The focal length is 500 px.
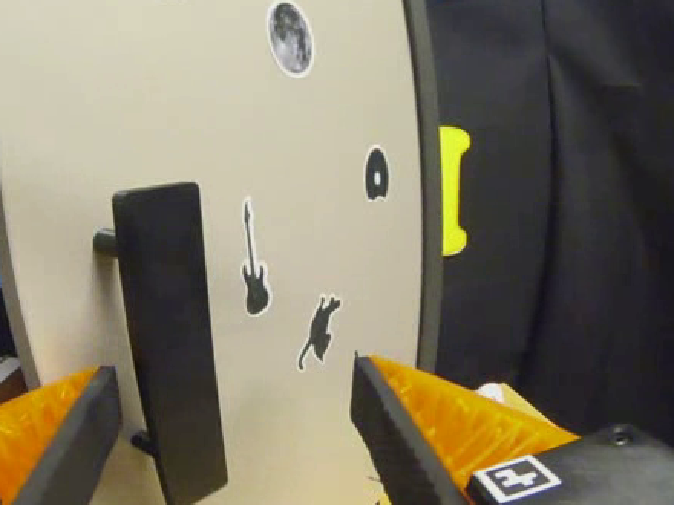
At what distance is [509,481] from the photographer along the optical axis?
0.086 meters

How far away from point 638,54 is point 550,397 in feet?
3.317

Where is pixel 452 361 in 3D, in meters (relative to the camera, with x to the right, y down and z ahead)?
(0.302, 0.326, 1.247)

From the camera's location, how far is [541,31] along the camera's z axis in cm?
111.0

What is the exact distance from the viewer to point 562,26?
1.072 meters

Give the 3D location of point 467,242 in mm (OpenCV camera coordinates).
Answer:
(309, -17, 1160)

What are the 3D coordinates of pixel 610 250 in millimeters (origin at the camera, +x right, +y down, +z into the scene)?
(667, 27, 1097)

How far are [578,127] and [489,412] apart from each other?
120.2cm

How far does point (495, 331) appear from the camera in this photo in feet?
4.136

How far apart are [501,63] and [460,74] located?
0.436 feet

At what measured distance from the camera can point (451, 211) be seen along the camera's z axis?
1.125 m

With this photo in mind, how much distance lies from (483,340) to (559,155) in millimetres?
557

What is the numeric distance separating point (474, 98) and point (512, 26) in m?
0.254

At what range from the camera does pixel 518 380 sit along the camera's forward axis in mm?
1360

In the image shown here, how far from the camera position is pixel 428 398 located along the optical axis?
0.133 m

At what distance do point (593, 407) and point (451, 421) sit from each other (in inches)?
52.00

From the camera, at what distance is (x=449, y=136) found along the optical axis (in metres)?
1.081

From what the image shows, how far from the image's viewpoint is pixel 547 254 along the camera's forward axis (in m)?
1.234
